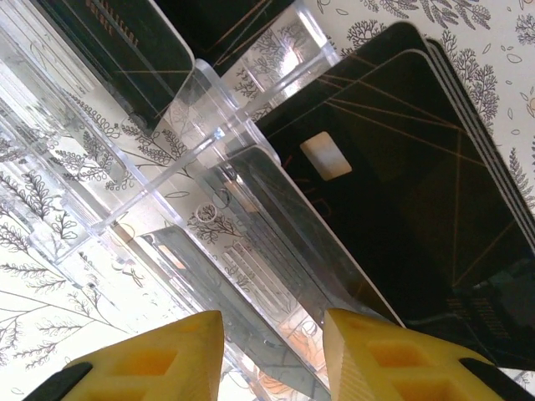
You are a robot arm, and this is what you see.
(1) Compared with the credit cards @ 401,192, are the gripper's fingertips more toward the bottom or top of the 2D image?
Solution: The gripper's fingertips are closer to the bottom edge than the credit cards @ 401,192.
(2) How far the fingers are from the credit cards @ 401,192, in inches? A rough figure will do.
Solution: It measures 2 in.
